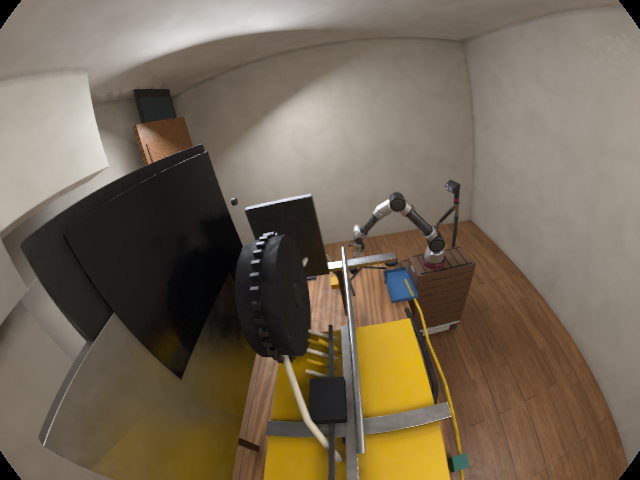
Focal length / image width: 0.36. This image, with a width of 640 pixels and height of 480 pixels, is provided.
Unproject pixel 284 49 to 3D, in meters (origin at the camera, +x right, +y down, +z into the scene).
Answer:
(-0.448, -2.406, 2.197)

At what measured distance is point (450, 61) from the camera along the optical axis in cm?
220.4

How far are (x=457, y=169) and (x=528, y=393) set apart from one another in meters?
3.147

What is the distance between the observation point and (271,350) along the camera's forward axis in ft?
2.172

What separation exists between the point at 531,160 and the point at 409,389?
2.707 m

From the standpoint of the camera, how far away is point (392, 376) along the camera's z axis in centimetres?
71.8

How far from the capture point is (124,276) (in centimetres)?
35.8

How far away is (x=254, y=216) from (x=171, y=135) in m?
2.211

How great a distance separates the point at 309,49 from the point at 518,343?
412.4 centimetres

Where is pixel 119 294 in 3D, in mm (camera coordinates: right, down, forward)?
(-407, 111, 335)

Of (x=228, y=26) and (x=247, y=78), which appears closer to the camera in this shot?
(x=228, y=26)

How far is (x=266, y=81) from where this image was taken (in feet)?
8.248

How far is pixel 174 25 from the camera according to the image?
85.8 cm

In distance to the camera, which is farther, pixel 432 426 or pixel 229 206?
pixel 229 206

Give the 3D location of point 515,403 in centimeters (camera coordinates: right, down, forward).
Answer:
(160.8, 134.5, 105.7)

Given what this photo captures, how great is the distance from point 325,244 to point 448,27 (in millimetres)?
3695

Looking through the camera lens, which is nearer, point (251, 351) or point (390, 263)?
point (251, 351)

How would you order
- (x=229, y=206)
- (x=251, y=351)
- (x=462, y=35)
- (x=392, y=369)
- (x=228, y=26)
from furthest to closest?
1. (x=229, y=206)
2. (x=462, y=35)
3. (x=228, y=26)
4. (x=251, y=351)
5. (x=392, y=369)

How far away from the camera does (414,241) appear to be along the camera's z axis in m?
3.341

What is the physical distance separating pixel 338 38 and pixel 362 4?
1028mm

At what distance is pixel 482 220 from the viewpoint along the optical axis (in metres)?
3.096

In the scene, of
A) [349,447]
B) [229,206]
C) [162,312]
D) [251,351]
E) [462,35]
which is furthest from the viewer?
[229,206]

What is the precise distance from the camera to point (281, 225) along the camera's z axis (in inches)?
45.58
